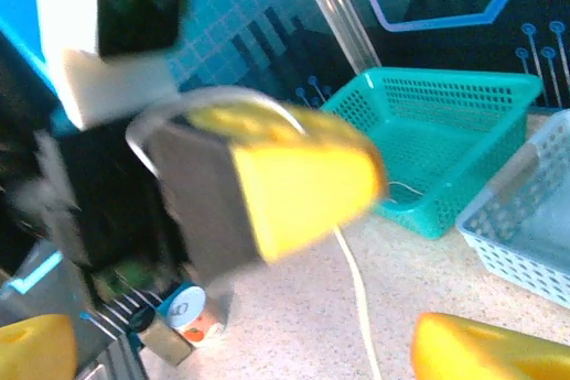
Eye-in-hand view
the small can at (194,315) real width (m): 0.093
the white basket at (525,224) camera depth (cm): 51.1
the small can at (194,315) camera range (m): 0.649
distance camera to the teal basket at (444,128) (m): 0.721
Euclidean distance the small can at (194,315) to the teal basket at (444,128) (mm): 510
